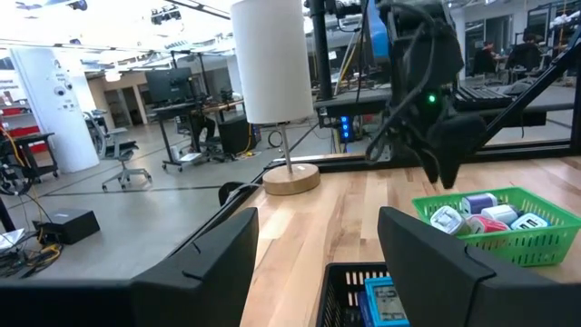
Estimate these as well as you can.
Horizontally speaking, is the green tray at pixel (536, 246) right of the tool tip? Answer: Yes
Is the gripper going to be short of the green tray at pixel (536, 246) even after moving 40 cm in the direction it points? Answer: No
